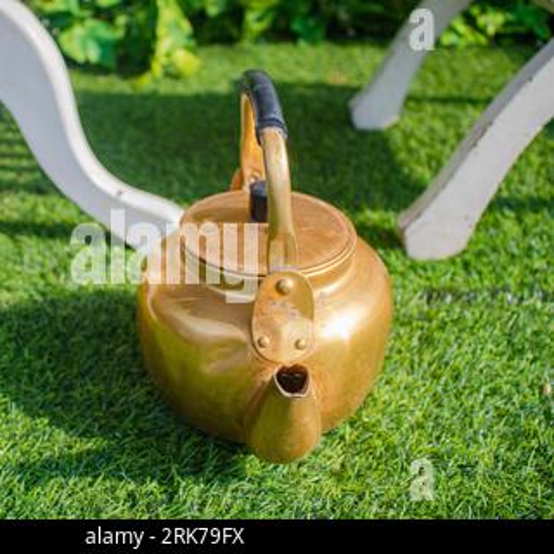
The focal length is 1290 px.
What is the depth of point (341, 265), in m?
0.997
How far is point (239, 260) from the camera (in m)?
0.975
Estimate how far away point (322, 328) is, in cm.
98.1
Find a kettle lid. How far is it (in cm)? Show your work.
Position in the image: (251, 236)
Edge pixels: (182, 231), (355, 238)
Apparent span = √((355 − 182)² + (238 − 231)²) = 173 px
Physical span ≈ 13.4 cm
Depth = focal length × physical span ÷ apparent span = 1290 × 13.4 ÷ 173 = 99.9 cm
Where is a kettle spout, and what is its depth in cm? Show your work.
Position in the image: (286, 418)
Edge pixels: (274, 461), (300, 366)
Apparent span = √((300 − 274)² + (461 − 366)²) = 98 px
Physical span ≈ 7.2 cm
Depth = focal length × physical span ÷ apparent span = 1290 × 7.2 ÷ 98 = 94.8 cm
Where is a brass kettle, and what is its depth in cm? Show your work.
Position in the image: (265, 303)
Edge pixels: (255, 71), (272, 459)
Apparent span = √((272 − 255)² + (459 − 71)²) = 388 px
Physical span ≈ 29.7 cm
Depth = focal length × physical span ÷ apparent span = 1290 × 29.7 ÷ 388 = 98.7 cm
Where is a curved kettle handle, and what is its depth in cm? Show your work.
Position in the image: (267, 163)
Edge pixels: (253, 70), (283, 269)
Apparent span = √((283 − 253)² + (269 − 70)²) = 201 px
Physical span ≈ 14.7 cm
Depth = focal length × physical span ÷ apparent span = 1290 × 14.7 ÷ 201 = 94.3 cm
